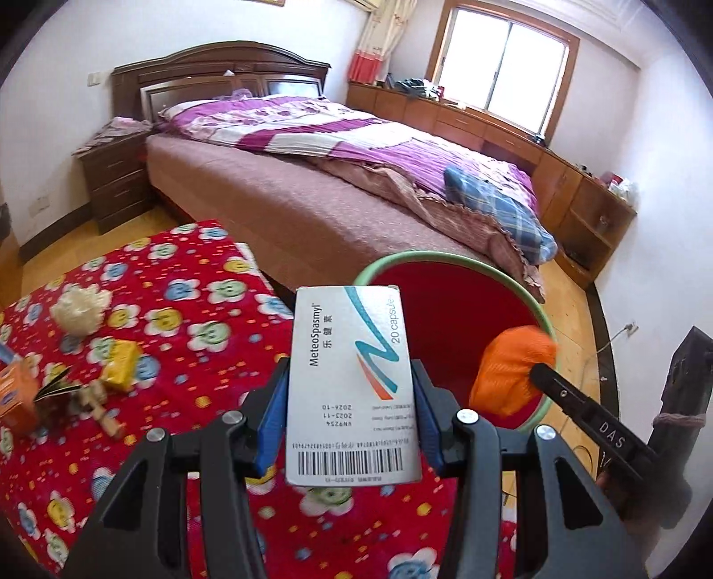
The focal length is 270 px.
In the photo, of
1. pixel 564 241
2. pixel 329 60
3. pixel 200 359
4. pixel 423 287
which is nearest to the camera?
pixel 200 359

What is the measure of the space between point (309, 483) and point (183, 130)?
1576 millimetres

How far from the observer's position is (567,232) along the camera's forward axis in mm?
1856

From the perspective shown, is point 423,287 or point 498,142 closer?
point 423,287

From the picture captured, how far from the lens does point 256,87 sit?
5.320 ft

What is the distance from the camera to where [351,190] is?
0.743 m

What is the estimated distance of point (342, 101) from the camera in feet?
8.764

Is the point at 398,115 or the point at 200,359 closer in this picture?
the point at 200,359

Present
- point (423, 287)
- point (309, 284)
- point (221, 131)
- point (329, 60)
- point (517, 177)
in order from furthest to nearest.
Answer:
1. point (329, 60)
2. point (517, 177)
3. point (221, 131)
4. point (309, 284)
5. point (423, 287)

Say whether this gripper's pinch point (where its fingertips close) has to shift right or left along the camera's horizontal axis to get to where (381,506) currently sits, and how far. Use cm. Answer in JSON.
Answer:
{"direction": "right", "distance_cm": 1.9}

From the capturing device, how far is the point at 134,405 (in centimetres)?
15.0

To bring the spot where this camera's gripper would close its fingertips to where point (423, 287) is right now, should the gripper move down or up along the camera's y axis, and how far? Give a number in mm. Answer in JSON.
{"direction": "up", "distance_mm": 44}

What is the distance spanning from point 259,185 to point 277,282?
12.34 inches

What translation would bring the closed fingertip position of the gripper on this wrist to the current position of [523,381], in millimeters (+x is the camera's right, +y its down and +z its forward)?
(137, 35, 52)

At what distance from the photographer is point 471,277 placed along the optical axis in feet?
1.107

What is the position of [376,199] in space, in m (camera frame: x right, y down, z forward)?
(0.062, -0.262, 0.719)

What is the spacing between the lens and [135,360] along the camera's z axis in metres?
0.171

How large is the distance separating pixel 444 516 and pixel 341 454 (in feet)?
0.424

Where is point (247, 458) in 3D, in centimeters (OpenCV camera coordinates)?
(-3.0, 4.6, 6.2)

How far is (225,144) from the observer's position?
95.4 cm

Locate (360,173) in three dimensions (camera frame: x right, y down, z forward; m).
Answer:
(0.020, -0.355, 0.744)

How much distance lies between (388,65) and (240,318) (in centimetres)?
357.5

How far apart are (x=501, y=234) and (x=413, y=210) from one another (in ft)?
0.758

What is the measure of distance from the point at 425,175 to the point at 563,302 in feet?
4.614

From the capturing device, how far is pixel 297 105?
1.618m

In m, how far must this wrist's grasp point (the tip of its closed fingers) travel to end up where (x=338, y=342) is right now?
0.026
